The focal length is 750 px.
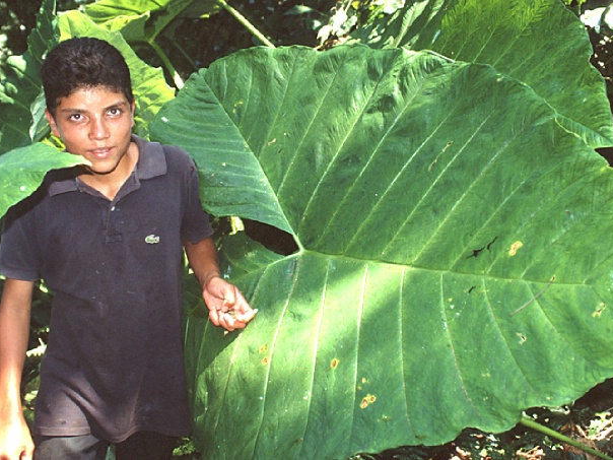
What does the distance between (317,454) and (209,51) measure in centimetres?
244

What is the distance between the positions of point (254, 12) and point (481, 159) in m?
2.17

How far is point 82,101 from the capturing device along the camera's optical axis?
1.38 m

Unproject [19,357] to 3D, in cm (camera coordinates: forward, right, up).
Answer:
(144, -56, -25)

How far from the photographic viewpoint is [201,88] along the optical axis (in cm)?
165

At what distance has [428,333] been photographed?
122 cm

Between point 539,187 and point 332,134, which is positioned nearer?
point 539,187

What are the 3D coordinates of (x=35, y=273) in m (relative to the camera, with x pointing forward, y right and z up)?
(1.45, -0.53, -0.09)

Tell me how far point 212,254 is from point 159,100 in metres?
0.56

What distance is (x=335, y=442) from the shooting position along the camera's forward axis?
48.4 inches

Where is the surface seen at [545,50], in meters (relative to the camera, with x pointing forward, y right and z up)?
(1.54, 0.48, 0.36)

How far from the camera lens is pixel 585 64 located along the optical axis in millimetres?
1478

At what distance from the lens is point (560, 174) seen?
1.17 meters

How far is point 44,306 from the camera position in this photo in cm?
274

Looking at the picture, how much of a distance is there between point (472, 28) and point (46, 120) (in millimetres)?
1050

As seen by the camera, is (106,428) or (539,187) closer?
(539,187)

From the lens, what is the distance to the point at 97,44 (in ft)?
4.82

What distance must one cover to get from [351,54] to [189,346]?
0.69 metres

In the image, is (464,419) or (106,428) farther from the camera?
(106,428)

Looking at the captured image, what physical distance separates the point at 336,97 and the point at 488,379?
0.62 meters

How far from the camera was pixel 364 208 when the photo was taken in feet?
4.56
